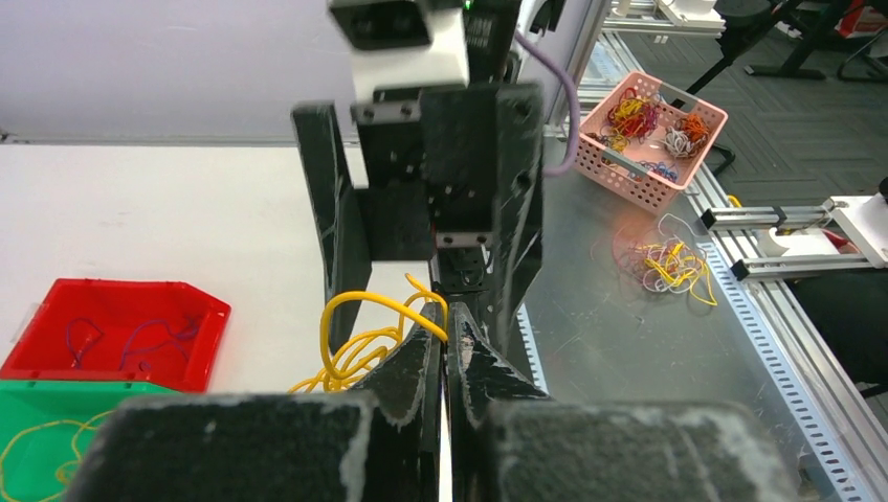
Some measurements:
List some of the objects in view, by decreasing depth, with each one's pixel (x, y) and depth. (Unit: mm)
pink plastic basket: [621, 174]; 791 mm
red plastic bin: [167, 335]; 562 mm
green plastic bin: [29, 468]; 461 mm

